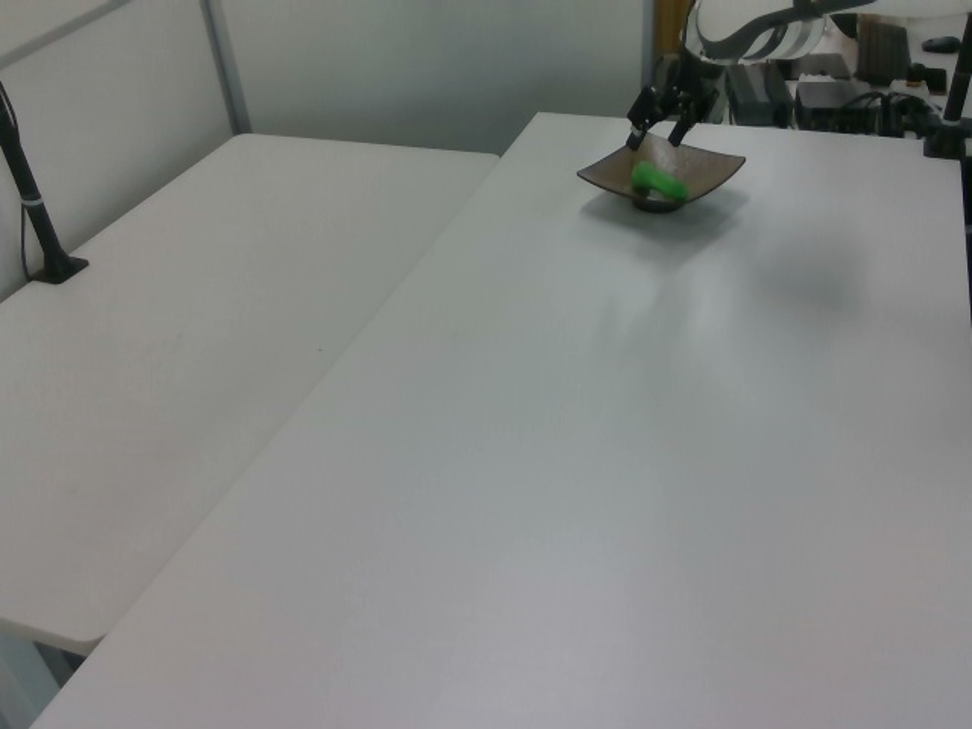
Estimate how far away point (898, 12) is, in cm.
104.1
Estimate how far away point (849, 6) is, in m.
1.05
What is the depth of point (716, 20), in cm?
115.0
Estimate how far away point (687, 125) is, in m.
1.45
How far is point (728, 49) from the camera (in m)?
1.16
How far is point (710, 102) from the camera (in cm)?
142.4
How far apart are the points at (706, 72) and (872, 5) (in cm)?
31.1
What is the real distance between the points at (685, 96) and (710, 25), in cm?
22.4
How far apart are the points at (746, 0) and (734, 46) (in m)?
0.06
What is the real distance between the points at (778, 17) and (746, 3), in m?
0.05
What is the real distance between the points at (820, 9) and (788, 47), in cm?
13.5
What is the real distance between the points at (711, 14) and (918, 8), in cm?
23.9
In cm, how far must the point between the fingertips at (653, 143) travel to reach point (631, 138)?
5.6
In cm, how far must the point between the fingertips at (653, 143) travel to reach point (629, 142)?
5.6
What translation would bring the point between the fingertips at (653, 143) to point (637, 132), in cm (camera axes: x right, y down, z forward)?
-3.5, -0.3, -5.3
